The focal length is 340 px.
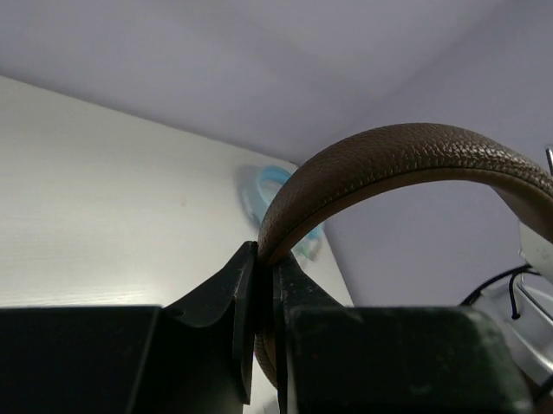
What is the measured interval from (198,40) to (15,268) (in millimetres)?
423

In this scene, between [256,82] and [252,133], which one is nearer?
[256,82]

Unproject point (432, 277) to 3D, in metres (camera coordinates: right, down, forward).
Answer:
(0.358, 0.163, 0.772)

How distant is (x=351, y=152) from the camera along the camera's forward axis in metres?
0.104

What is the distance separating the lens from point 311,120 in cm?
87.1

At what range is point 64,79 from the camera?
1.784 feet

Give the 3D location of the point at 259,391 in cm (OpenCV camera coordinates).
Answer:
(-2.8, 30.1, 54.5)

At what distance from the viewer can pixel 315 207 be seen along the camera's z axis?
105 millimetres

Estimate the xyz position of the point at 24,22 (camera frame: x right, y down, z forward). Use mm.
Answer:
(-335, -245, 454)

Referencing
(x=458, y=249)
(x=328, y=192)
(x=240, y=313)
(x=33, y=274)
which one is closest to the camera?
(x=240, y=313)

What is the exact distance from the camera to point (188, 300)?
3.28 inches

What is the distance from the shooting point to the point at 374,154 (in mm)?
100

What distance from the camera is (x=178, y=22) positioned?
20.56 inches

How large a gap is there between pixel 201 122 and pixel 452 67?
1.928ft

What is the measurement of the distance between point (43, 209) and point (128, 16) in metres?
0.297

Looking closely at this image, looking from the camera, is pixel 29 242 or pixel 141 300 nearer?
pixel 29 242

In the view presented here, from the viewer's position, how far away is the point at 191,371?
5.2cm

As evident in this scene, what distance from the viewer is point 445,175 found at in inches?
3.83

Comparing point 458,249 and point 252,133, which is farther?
point 252,133

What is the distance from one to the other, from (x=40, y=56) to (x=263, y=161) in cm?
53.2

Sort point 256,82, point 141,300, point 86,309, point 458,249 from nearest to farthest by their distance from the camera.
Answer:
1. point 86,309
2. point 141,300
3. point 256,82
4. point 458,249

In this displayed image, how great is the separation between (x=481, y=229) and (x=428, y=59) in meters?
0.416

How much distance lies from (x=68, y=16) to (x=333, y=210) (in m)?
0.535
